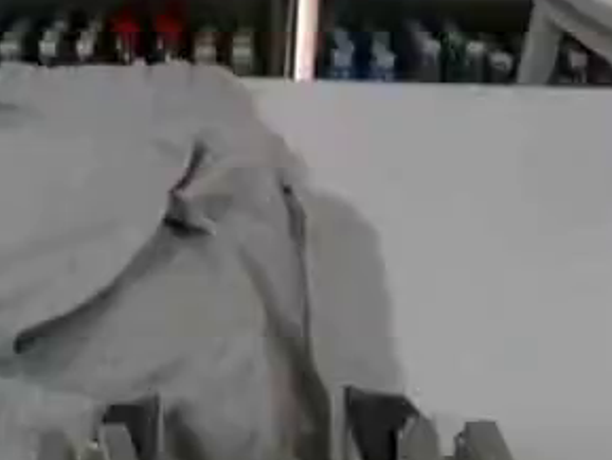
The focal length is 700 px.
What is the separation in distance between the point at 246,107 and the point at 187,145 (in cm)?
8.4

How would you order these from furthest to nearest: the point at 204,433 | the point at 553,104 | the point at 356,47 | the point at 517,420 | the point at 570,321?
the point at 356,47
the point at 553,104
the point at 570,321
the point at 517,420
the point at 204,433

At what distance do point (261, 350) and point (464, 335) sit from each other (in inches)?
3.56

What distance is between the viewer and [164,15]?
1342mm

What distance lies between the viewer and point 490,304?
322mm

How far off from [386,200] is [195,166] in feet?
0.36

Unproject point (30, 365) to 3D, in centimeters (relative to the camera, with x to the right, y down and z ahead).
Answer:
(-10.5, 5.2, 25.7)

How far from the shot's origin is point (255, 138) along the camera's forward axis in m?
0.44

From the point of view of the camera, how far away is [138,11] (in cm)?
135.0

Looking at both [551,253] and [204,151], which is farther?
[204,151]

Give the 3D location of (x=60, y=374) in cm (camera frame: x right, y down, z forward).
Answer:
(-9.3, 5.4, 25.5)

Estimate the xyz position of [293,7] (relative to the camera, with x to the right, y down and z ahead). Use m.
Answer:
(-0.025, -0.364, 1.175)

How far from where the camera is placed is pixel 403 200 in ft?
1.31

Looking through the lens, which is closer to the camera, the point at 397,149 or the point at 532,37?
the point at 397,149

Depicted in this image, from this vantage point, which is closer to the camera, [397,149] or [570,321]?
[570,321]

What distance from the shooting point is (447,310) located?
1.034 ft

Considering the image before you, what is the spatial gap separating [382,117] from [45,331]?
0.30 meters

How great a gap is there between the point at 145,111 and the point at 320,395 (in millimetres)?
282

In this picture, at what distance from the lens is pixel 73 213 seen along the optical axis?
0.35 metres

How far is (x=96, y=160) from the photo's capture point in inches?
16.00

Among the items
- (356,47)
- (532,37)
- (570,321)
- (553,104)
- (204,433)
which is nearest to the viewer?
(204,433)

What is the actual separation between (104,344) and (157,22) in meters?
1.14

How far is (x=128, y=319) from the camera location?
284mm
